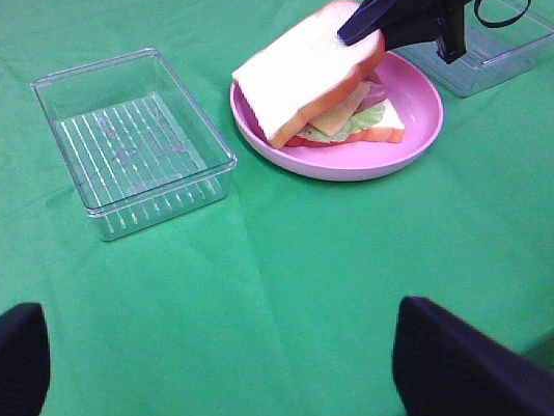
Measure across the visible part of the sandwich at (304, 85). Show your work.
Physical span ≈ 12.1 cm
Edges: (245, 99), (373, 69)
Span in pixels = √((373 − 245)² + (99 − 69)²) = 131 px
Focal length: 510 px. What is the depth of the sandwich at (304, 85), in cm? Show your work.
Depth = focal length × physical span / span in pixels = 510 × 12.1 / 131 = 47.1 cm
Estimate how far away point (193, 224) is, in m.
0.451
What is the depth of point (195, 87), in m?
0.576
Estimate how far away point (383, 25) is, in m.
0.446
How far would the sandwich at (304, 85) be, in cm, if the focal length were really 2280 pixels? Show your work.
Depth = focal length × physical span / span in pixels = 2280 × 12.1 / 131 = 210.6 cm
